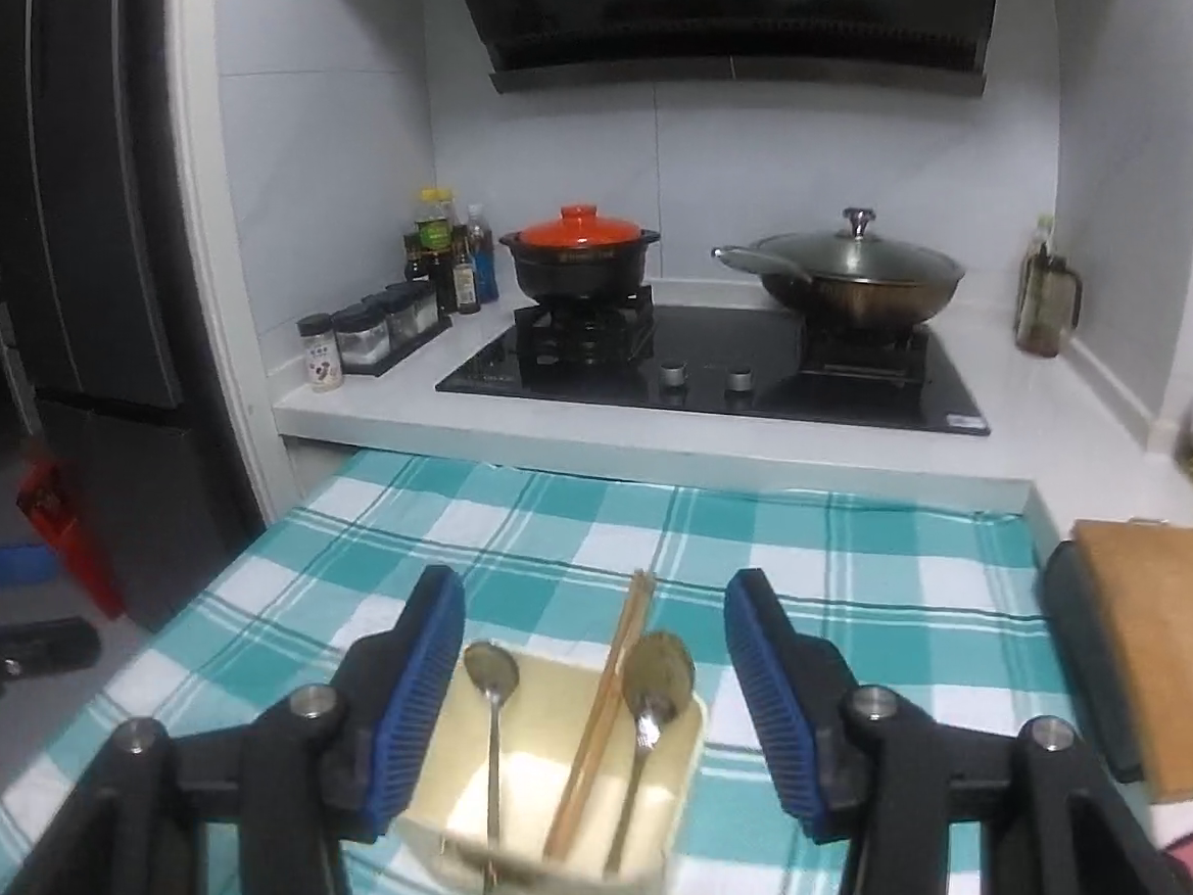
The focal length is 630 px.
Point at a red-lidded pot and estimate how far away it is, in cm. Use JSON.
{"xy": [576, 256], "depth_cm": 88.8}
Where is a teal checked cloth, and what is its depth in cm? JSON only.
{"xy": [927, 602], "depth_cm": 51.2}
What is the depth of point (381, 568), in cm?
61.8
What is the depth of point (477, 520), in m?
0.685
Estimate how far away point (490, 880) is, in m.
0.245
